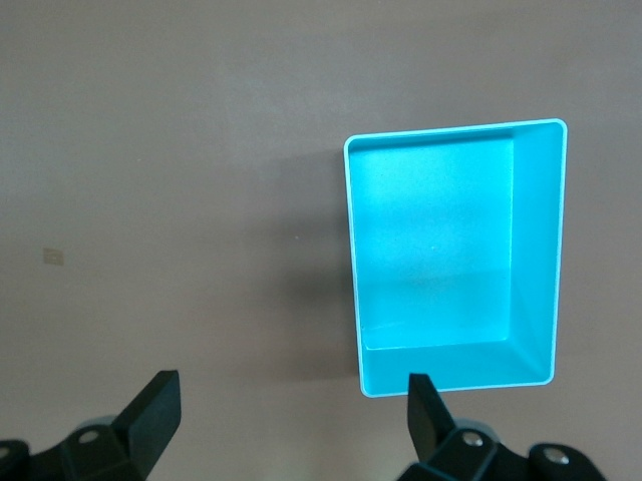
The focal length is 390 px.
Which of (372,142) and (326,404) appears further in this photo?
(326,404)

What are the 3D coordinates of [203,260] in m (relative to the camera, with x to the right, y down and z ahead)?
(-0.172, 0.026, 0.554)

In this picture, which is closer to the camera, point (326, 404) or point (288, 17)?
point (288, 17)

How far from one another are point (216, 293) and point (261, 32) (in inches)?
14.07

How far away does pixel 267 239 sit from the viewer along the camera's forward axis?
547 millimetres

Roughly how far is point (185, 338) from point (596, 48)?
26.94 inches

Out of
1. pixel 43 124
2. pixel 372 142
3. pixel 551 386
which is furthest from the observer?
pixel 551 386

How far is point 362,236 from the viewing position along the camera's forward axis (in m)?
0.54

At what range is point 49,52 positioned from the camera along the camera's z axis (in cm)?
49.8

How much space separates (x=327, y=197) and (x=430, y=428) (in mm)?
434

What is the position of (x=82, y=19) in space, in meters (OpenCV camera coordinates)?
(-0.306, -0.283, 0.489)

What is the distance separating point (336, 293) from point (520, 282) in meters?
0.25

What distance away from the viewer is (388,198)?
53.1cm

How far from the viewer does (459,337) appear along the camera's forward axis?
0.57 m

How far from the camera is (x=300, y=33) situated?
490mm

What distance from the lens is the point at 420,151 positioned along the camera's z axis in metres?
0.52

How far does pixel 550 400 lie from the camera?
59.5cm

